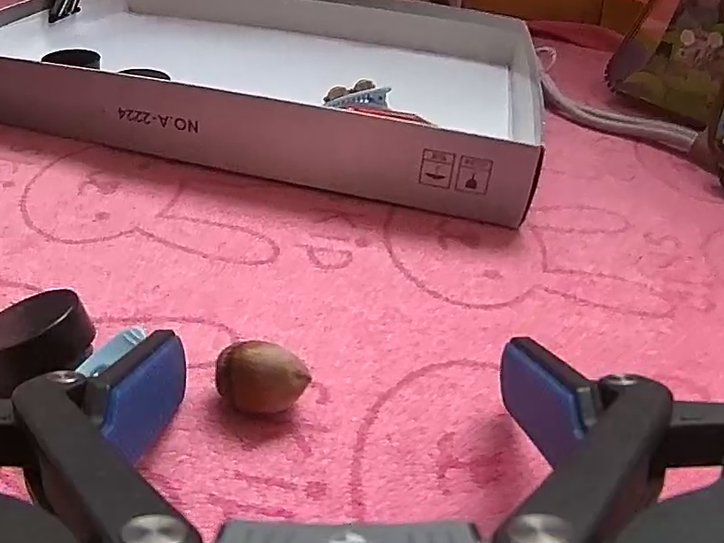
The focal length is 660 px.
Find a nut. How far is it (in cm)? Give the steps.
Location: (263, 376)
Edge pixels: (215, 375), (310, 382)
Apparent span = √((310 − 215)² + (382 − 375)²) = 95 px
True span ≈ 2.3 cm
Depth = focal length × true span / apparent span = 660 × 2.3 / 95 = 16.0 cm
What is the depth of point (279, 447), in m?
0.15
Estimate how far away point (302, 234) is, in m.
0.23
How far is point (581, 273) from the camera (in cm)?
22.8
